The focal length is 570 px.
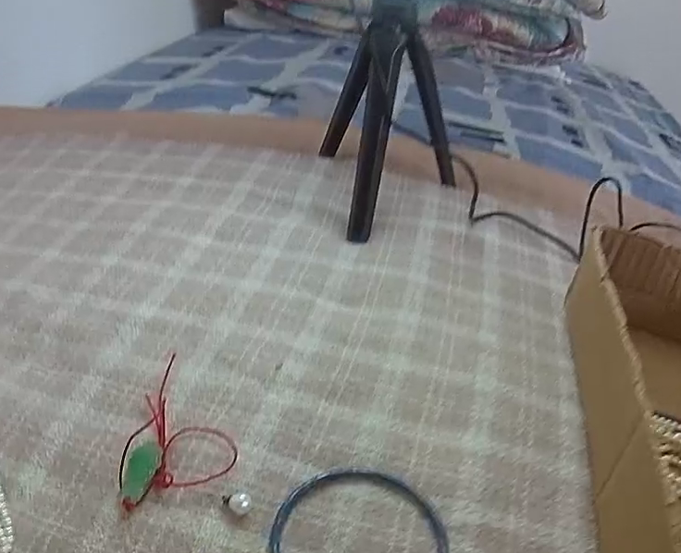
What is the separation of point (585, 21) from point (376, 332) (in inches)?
57.61

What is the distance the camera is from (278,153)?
0.50m

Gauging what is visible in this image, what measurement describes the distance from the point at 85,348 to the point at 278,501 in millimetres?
140

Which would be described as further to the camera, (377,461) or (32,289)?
(32,289)

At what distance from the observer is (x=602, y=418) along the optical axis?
9.54 inches

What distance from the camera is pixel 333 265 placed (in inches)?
14.24

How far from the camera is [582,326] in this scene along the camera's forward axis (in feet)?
0.98

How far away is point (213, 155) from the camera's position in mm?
491

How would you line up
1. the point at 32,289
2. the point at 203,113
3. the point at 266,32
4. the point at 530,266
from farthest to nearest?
the point at 266,32 → the point at 203,113 → the point at 530,266 → the point at 32,289

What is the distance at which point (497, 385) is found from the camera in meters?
0.29

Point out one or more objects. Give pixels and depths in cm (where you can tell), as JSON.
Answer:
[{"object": "dark blue bangle", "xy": [357, 549]}, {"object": "loose pearl earring", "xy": [239, 505], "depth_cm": 20.9}, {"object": "cardboard box", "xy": [607, 466], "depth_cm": 22.3}, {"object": "black tripod", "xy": [380, 124], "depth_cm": 39.2}]

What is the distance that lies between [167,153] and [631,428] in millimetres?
429

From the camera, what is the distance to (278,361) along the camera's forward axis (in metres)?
0.28

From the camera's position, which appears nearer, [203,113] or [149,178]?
[149,178]

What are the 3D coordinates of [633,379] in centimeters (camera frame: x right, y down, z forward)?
(12.3, 3.4, 21.3)

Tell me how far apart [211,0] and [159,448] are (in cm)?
119.6

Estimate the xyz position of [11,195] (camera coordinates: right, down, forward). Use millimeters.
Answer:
(-269, -85, 425)

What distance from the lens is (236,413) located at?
9.94 inches
